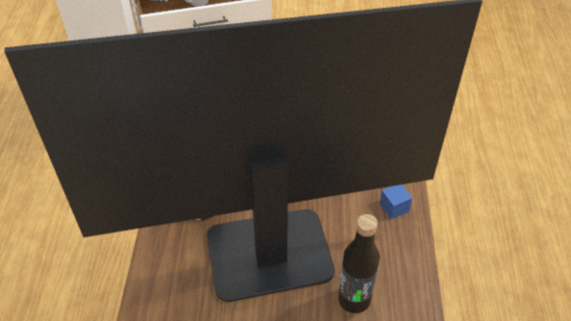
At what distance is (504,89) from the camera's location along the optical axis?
254.4 centimetres

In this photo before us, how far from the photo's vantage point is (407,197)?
121.8 centimetres

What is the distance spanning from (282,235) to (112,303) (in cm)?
99.0

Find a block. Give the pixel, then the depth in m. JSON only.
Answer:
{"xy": [395, 201], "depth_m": 1.212}

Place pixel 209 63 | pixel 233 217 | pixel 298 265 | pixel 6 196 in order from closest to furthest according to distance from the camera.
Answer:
pixel 209 63 → pixel 298 265 → pixel 233 217 → pixel 6 196

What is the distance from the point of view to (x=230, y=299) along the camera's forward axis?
111.0 centimetres

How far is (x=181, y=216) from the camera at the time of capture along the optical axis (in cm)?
104.0

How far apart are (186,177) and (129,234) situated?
1.16m

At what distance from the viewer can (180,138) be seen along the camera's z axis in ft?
2.99

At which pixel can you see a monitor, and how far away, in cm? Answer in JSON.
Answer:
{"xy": [248, 126], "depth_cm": 92.1}

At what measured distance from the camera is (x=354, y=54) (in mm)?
861

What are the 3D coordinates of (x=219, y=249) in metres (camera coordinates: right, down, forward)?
(-0.122, 0.166, 1.179)

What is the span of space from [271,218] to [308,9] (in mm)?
2018

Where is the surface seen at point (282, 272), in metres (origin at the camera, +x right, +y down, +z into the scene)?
(-0.006, 0.204, 1.145)

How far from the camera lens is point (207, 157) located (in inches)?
37.41

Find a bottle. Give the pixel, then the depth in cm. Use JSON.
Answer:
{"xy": [359, 267], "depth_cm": 99.3}

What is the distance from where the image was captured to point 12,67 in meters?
0.77

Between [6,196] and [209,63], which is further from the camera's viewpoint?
[6,196]

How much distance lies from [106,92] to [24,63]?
0.10m

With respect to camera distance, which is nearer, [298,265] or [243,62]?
[243,62]
